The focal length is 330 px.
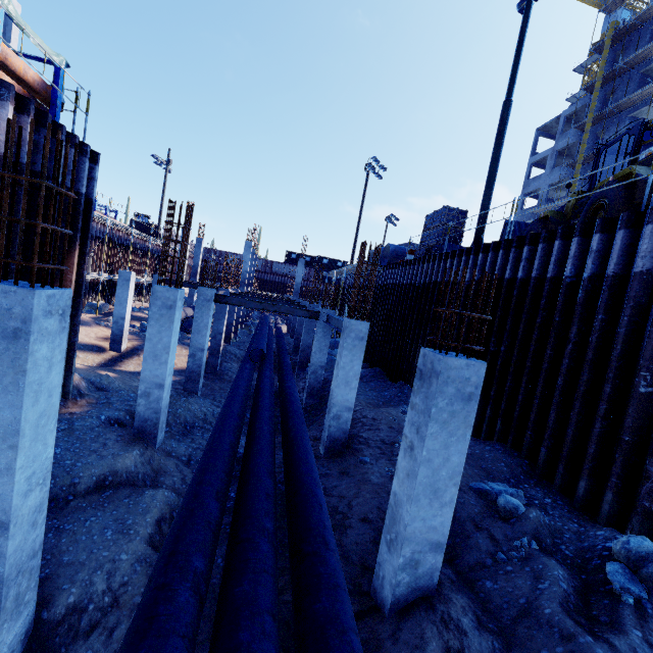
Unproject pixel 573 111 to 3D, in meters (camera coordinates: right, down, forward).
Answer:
(28.77, -24.98, 37.97)

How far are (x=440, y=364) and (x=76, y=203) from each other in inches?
378

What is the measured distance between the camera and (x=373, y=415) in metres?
11.4

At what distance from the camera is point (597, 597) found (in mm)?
4301

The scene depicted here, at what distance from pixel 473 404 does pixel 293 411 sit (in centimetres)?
586

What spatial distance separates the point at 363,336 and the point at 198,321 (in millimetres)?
7360

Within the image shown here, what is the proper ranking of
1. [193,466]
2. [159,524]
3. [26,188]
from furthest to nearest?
[193,466] > [159,524] > [26,188]

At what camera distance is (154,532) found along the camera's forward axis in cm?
606

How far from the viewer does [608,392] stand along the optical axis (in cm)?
628

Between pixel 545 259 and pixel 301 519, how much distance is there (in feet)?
27.4

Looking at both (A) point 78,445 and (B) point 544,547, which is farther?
(A) point 78,445

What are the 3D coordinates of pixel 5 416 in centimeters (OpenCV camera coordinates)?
(-322, 91, 328)

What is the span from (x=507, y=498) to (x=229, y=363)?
56.0ft

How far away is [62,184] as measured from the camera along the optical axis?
344cm

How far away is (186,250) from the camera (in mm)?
8492

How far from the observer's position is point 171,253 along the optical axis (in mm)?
41656

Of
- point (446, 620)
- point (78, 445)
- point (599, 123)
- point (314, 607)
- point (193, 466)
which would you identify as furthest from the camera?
point (599, 123)

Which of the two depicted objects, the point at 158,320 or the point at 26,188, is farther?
the point at 158,320

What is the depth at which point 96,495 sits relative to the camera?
254 inches

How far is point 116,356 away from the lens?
669 inches

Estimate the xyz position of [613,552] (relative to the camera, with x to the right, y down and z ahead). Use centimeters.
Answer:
(416, 328, 473)

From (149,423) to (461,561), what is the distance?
7.48 metres

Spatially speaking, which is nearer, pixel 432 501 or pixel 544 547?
pixel 432 501
